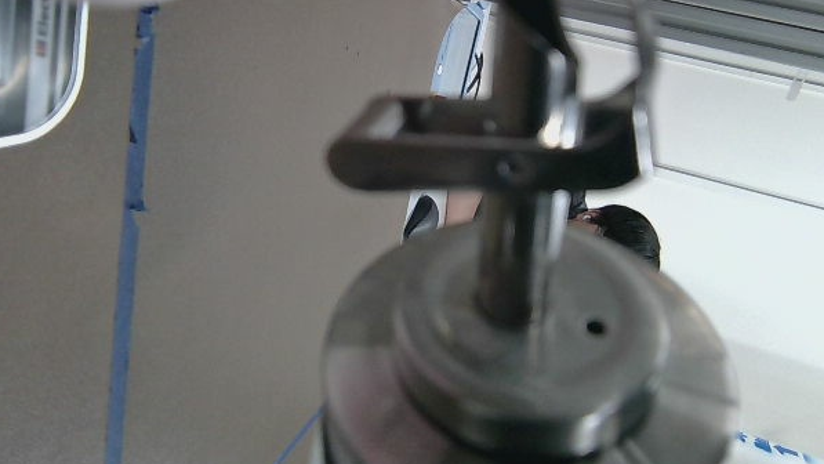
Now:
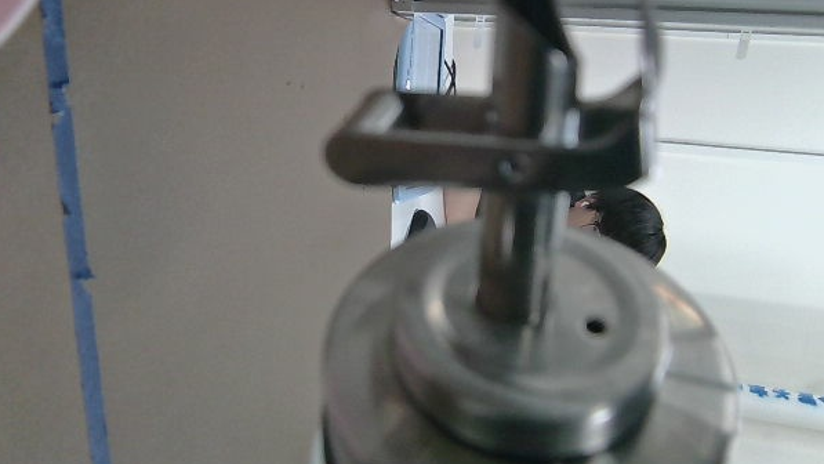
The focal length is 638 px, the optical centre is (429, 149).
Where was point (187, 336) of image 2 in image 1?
[214, 283]
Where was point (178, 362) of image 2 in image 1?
[202, 308]
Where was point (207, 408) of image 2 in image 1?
[219, 358]
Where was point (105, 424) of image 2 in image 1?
[128, 359]
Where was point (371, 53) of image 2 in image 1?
[422, 31]
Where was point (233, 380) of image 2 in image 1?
[246, 334]
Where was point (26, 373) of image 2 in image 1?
[69, 296]
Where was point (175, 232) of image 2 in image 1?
[223, 178]
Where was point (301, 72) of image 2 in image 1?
[359, 39]
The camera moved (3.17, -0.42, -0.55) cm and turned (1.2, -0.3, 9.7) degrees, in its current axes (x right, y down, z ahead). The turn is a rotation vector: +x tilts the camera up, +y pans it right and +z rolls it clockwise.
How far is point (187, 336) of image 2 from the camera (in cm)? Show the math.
Match in image 1: (214, 283)
Lens distortion: small
With the camera's turn undone = (214, 283) rotated by (-1.2, 0.3, -9.7) degrees = (243, 331)
Parallax in x = 243 - 187 = 56 px
Pixels from centre = 243 - 429 = -186 px
Depth = (focal length * move right - pixels from centre * move ahead) / parallax = (638 * 3.17 - (-186) * (-0.55)) / 56 = (2022.46 - 102.3) / 56 = 1920.16 / 56 = 34.3 cm
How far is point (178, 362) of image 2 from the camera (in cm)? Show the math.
Match in image 1: (202, 308)
Lens distortion: small
With the camera's turn undone = (202, 308) rotated by (-1.2, 0.3, -9.7) degrees = (236, 358)
Parallax in x = 236 - 178 = 58 px
Pixels from centre = 236 - 429 = -193 px
Depth = (focal length * move right - pixels from centre * move ahead) / parallax = (638 * 3.17 - (-193) * (-0.55)) / 58 = (2022.46 - 106.15) / 58 = 1916.31 / 58 = 33.0 cm
